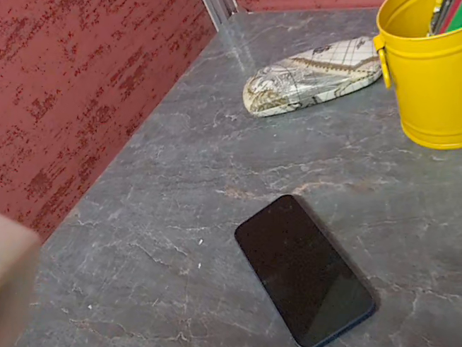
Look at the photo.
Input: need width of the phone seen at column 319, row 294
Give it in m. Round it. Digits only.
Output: 0.07
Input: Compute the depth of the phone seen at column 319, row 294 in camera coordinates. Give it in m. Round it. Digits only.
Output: 0.40
